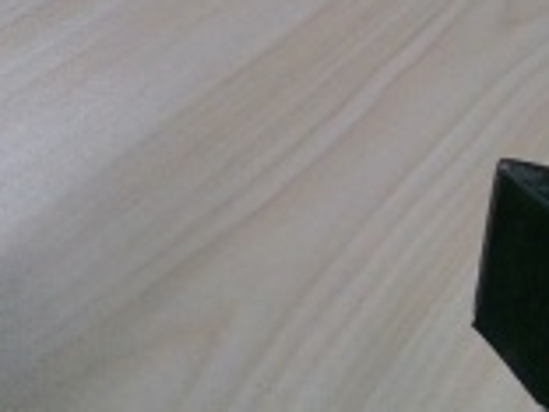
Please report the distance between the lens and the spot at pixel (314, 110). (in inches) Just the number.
7.4
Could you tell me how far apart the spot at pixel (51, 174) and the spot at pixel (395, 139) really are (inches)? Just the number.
3.5
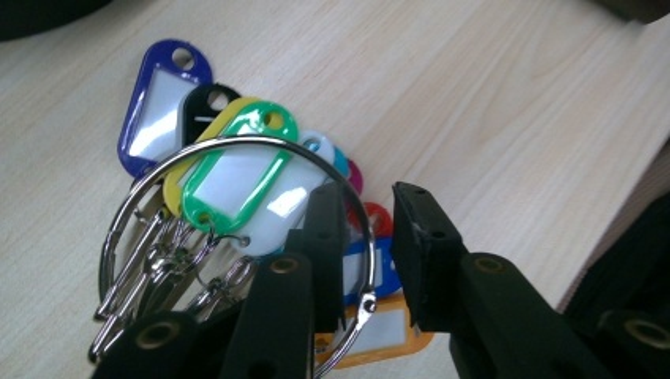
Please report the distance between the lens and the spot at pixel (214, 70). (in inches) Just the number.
4.7
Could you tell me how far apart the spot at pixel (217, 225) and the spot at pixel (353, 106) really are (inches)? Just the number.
2.6
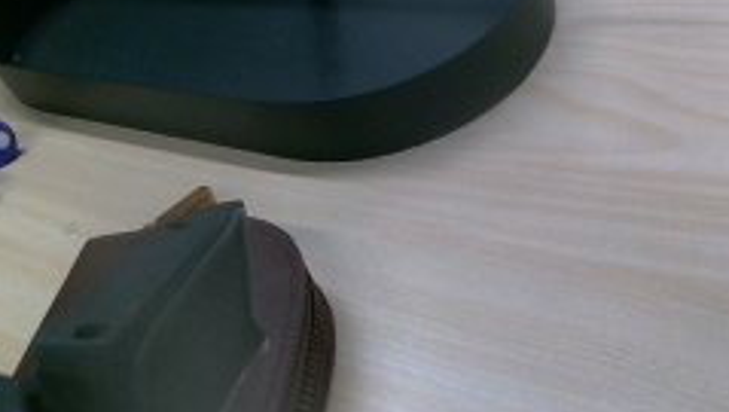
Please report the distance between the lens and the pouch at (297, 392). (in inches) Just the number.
6.5
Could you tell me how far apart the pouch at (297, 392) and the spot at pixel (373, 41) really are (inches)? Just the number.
6.5
